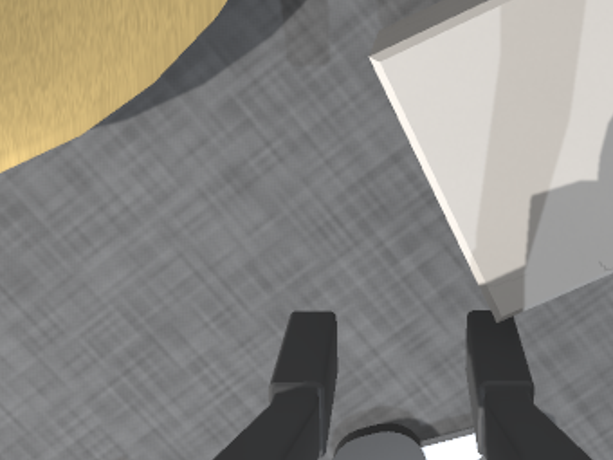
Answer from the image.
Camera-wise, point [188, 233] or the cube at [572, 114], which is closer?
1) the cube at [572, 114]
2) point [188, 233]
1) the cube at [572, 114]
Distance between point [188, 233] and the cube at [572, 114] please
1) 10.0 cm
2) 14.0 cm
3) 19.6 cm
1) 10.0 cm
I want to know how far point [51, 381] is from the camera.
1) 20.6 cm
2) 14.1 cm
1) 20.6 cm
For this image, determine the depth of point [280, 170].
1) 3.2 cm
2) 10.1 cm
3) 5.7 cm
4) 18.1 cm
4) 18.1 cm
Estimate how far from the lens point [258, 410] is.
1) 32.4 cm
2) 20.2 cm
2) 20.2 cm
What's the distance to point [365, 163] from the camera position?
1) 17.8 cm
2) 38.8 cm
1) 17.8 cm
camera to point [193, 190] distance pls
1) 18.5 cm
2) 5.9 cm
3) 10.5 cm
1) 18.5 cm
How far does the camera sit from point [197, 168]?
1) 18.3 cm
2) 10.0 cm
1) 18.3 cm
